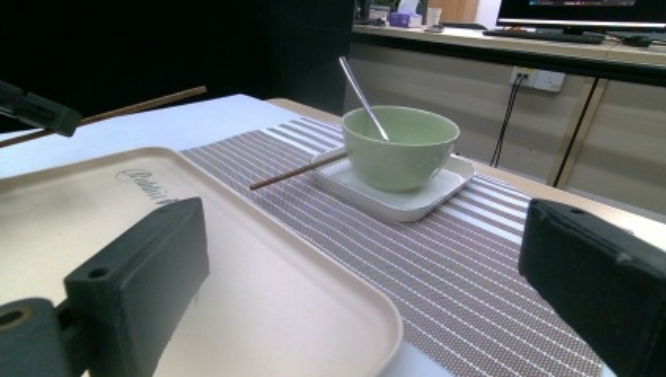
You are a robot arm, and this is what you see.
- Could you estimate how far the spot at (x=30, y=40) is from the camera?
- 67.7 cm.
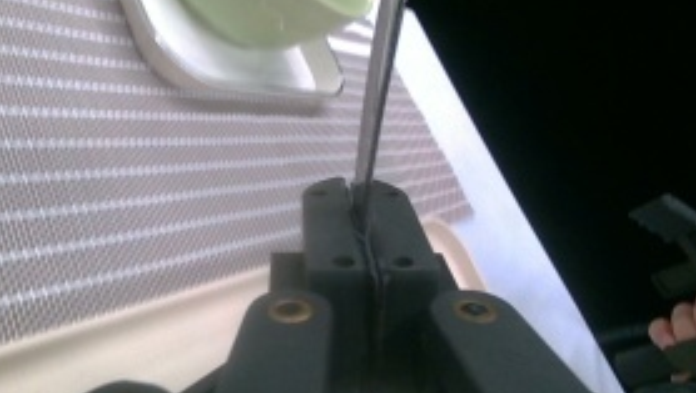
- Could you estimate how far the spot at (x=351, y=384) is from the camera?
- 8.1 cm.
